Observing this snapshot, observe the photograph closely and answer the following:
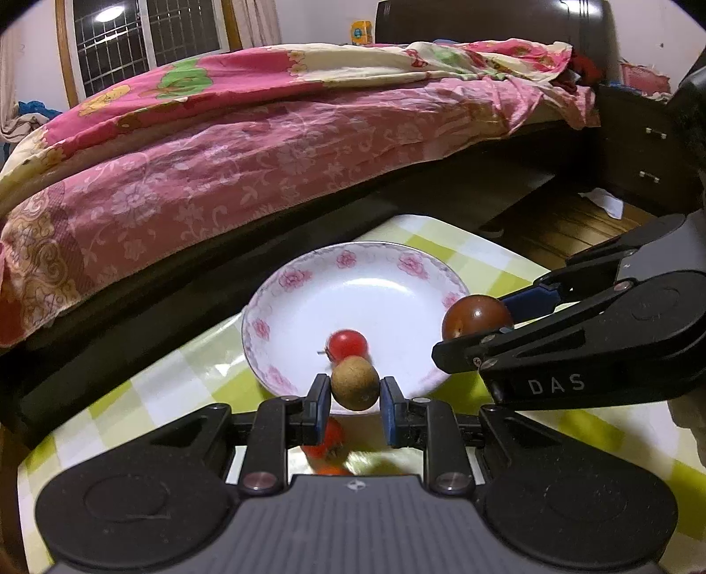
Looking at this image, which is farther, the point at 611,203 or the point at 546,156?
the point at 611,203

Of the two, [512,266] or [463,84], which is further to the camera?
[463,84]

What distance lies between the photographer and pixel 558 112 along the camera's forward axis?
63.4cm

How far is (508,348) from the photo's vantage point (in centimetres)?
11.6

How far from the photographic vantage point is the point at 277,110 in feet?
0.96

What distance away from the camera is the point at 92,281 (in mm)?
216

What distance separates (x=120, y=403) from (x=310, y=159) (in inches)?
11.61

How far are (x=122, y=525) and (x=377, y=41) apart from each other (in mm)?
2571

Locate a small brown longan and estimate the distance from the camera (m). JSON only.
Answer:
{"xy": [355, 383], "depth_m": 0.140}

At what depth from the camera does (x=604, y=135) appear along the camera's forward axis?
2.961 feet

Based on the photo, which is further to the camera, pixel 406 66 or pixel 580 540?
pixel 406 66

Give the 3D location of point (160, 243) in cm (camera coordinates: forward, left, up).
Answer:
(24.4, 16.8, 5.5)

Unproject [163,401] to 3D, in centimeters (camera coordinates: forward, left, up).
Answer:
(23.0, 15.9, -7.9)

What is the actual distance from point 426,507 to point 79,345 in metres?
0.31

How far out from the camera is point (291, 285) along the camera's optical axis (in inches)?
11.67

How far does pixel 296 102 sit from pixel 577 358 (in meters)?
0.35

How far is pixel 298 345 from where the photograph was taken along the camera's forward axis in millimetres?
261

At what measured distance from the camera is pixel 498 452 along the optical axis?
0.242 ft
